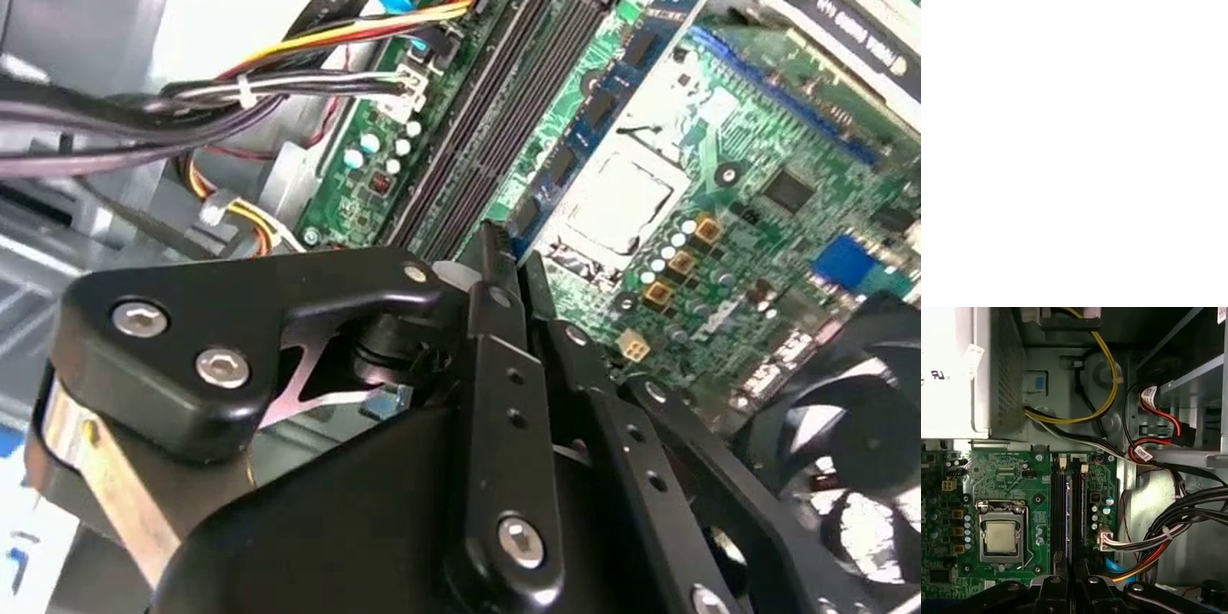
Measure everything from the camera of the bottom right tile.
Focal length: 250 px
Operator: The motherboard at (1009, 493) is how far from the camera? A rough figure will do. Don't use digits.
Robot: Twenty-six centimetres.
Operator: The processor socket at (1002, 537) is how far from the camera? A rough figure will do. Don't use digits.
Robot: Twenty-five centimetres.
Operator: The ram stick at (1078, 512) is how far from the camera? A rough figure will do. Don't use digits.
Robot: Twenty-six centimetres.
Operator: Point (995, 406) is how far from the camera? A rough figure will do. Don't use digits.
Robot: Twelve centimetres.
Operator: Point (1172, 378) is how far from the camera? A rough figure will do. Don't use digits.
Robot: Eighteen centimetres.
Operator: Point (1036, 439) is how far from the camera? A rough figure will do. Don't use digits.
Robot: Twenty-six centimetres.
